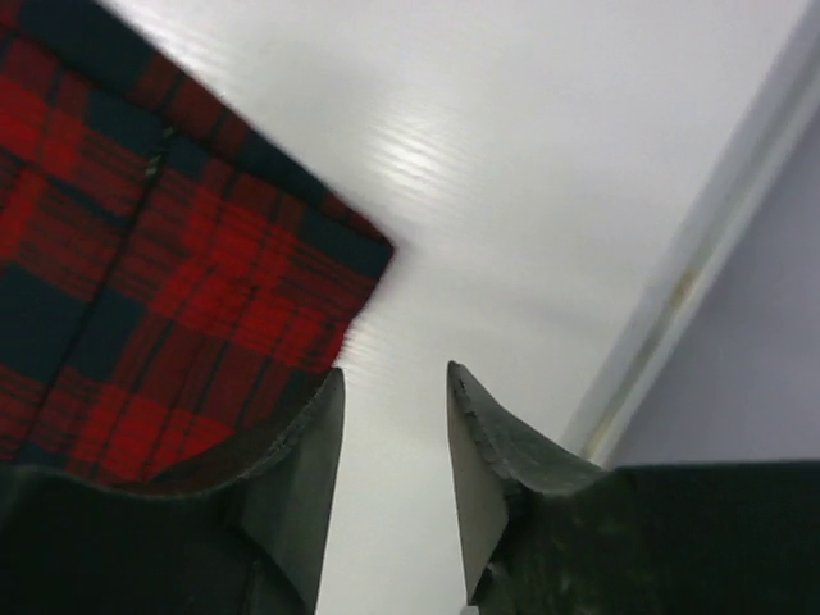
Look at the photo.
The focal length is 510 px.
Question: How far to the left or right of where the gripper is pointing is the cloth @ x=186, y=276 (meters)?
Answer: left by 0.093

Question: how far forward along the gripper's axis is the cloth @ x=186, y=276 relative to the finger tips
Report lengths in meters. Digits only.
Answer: 0.073

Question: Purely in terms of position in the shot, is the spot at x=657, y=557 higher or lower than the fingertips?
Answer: lower

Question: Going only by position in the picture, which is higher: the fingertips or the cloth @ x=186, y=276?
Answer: the cloth @ x=186, y=276

